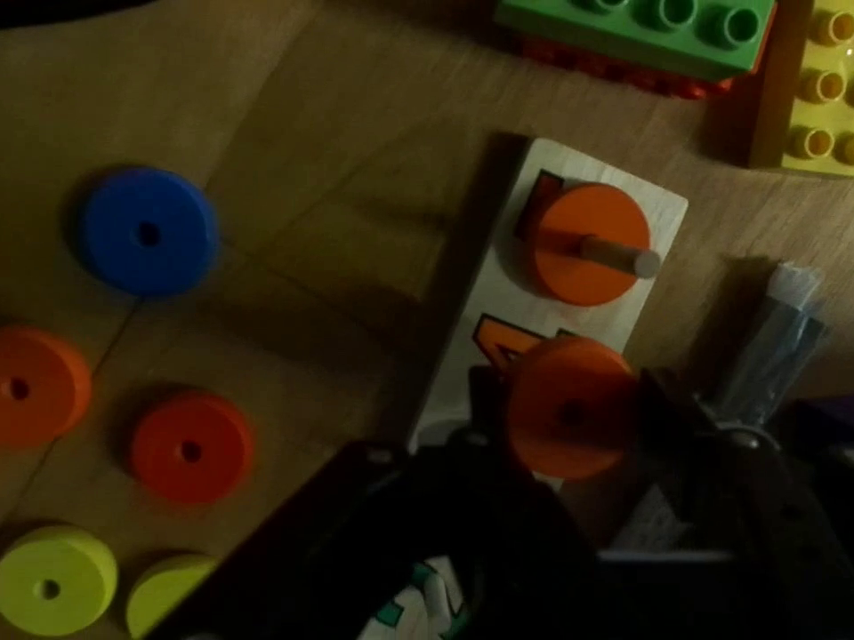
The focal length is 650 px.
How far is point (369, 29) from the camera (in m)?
0.197
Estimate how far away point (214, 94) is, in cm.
19.7
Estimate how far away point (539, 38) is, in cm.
18.0
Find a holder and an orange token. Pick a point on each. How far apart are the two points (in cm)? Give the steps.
Holder: pixel (665, 205), depth ≈ 21.1 cm
Orange token: pixel (576, 383), depth ≈ 16.0 cm
Difference in the image plane ≈ 6.5 cm
Depth difference = 21.1 − 16.0 = 5.1 cm
Distance = √(difference in the image plane² + depth difference²) = √(6.5² + 5.1²) = 8.3 cm
